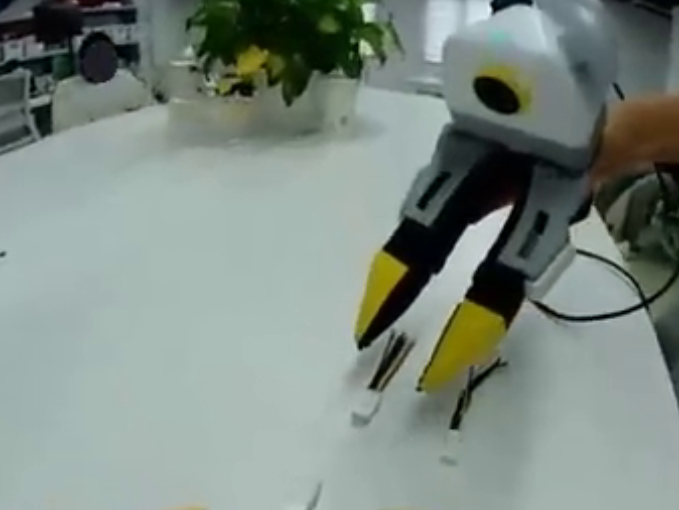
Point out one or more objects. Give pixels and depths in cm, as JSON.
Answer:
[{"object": "round white table", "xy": [23, 379], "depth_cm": 19.4}, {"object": "leafy green potted plant", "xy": [283, 33], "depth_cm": 64.0}]

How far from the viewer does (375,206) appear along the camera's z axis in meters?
0.47

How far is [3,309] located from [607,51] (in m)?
0.41

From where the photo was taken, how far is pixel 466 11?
168.46 inches

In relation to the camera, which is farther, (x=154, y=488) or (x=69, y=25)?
(x=69, y=25)

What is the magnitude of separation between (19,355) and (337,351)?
0.680 ft

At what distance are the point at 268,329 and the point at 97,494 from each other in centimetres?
14.5

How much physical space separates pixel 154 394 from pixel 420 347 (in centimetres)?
16.0

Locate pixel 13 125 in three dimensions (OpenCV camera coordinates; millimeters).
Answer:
(-2316, -1046, 2335)

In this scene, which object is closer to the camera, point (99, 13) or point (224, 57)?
point (224, 57)

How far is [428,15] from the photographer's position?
4.40 m

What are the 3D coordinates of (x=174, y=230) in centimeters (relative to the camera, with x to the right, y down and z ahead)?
(-15.4, -2.5, 38.0)

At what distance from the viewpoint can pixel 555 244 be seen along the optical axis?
181 mm

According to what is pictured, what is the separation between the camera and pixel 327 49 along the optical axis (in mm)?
671

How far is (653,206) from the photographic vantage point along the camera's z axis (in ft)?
8.14

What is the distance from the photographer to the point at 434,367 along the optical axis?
0.19m

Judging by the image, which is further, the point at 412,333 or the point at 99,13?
the point at 99,13

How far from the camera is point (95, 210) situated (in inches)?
16.70
